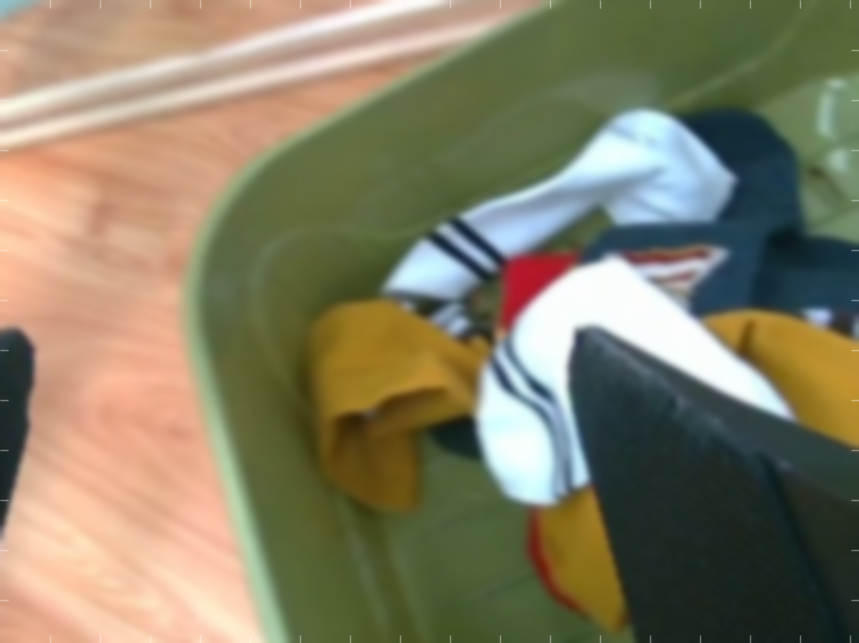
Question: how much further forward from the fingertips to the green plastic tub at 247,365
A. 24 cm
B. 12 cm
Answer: B

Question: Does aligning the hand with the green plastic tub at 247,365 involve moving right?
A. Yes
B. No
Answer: B

